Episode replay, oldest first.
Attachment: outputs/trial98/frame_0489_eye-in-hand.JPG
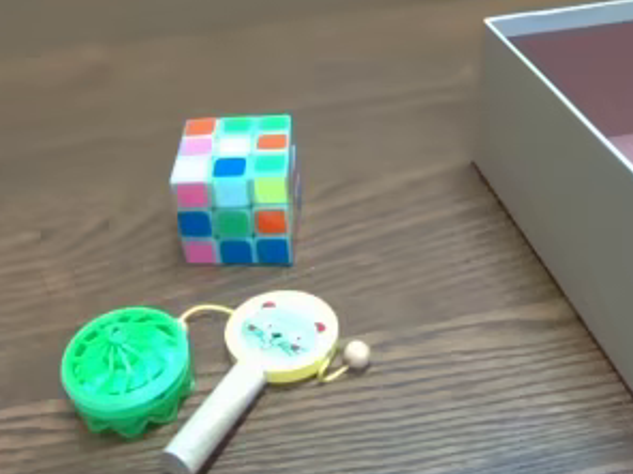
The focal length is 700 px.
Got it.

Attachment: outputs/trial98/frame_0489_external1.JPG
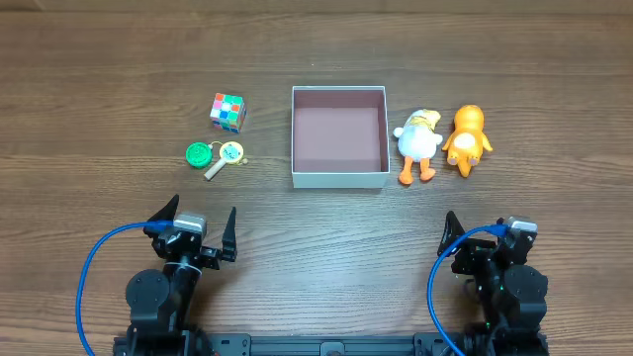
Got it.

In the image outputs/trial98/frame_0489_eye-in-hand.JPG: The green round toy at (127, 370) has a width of 5 cm.
